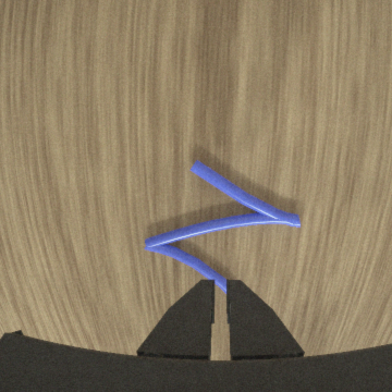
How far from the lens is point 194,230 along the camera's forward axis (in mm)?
142

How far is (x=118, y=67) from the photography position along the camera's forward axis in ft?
0.411

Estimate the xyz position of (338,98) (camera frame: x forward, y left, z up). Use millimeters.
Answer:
(117, -64, 45)

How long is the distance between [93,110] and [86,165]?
0.092 ft

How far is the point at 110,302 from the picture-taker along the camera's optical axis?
174 mm

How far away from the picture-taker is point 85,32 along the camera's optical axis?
12.1 centimetres

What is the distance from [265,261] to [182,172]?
0.063 m

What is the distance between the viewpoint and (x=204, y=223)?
0.142 metres

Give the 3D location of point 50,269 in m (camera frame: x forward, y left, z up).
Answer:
(0.172, 0.096, -0.047)

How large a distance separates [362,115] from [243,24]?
6.8cm

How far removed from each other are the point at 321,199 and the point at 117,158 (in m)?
0.103

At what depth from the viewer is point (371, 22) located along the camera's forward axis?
0.102 metres

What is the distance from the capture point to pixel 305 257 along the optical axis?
146mm

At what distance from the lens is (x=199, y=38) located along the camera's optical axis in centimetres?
11.7

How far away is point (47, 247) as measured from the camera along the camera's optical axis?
0.545 feet

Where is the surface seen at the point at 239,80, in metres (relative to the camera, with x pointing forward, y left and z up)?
(0.121, -0.018, 0.051)
